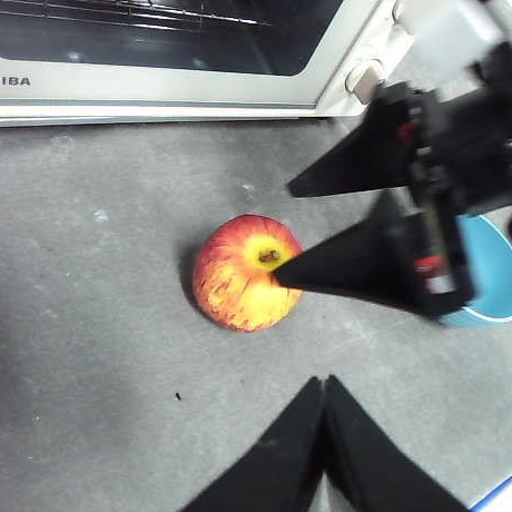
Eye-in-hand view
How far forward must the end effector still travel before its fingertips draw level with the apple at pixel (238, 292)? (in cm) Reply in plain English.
Depth-wise, along the approach, the apple at pixel (238, 292) lies in front of the fingers by 18.2 centimeters.

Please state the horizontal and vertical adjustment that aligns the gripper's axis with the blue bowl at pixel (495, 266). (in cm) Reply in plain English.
In the end effector's frame, pointing the fingers straight at the blue bowl at pixel (495, 266) calls for a shift of 16.2 centimeters right and 9.7 centimeters down.

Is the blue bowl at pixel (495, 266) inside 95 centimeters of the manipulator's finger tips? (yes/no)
yes

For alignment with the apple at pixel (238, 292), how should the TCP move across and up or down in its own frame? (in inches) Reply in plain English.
To center the apple at pixel (238, 292) on the tool axis, the gripper moves 2.1 inches left and 2.1 inches down.

